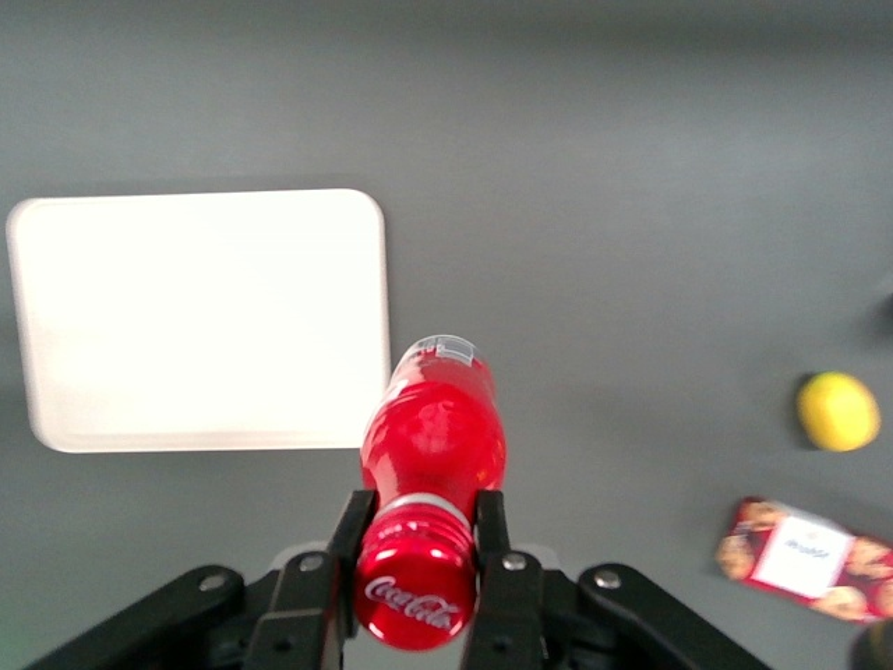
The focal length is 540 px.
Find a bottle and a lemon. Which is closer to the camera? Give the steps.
Bottle: pixel (433, 450), depth ≈ 16.3 cm
Lemon: pixel (839, 412), depth ≈ 49.0 cm
Compare the depths: 16.3 < 49.0
Closer to the camera: bottle
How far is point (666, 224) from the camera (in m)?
0.497
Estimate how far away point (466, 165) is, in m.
0.487
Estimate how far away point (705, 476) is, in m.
0.529
